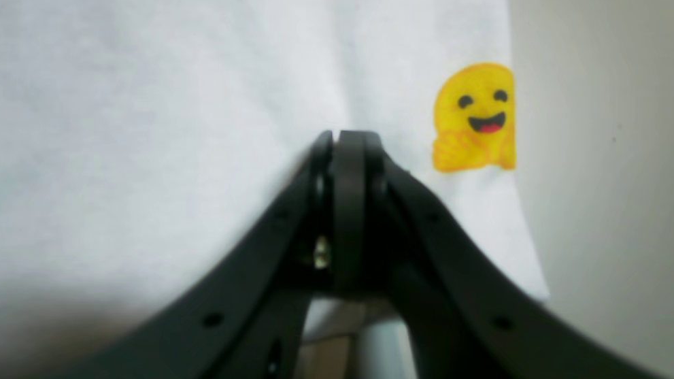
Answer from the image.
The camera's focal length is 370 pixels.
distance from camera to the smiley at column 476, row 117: 133 mm.
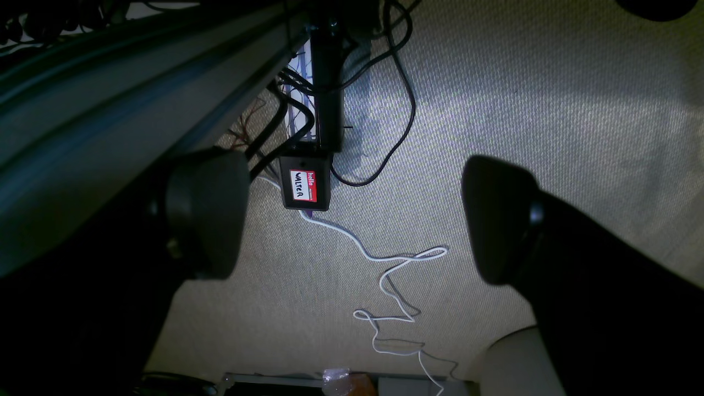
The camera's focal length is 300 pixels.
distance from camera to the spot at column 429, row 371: 1188 mm.
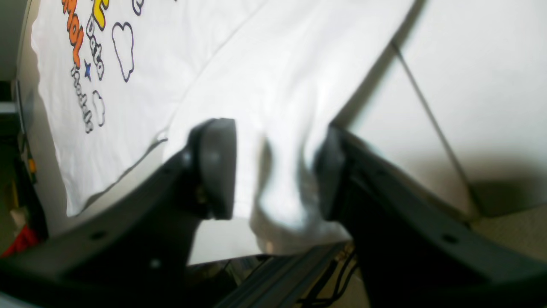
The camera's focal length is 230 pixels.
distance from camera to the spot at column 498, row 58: 77 mm.
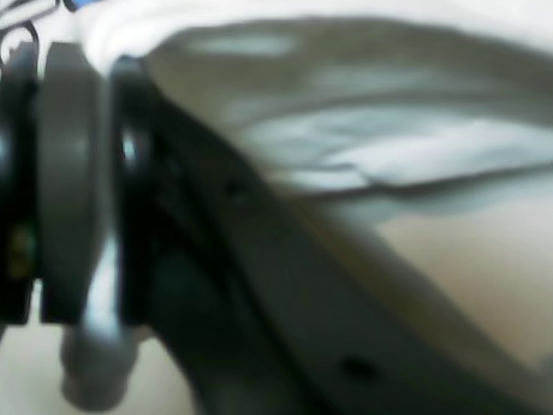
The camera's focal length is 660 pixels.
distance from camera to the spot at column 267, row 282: 71 mm.
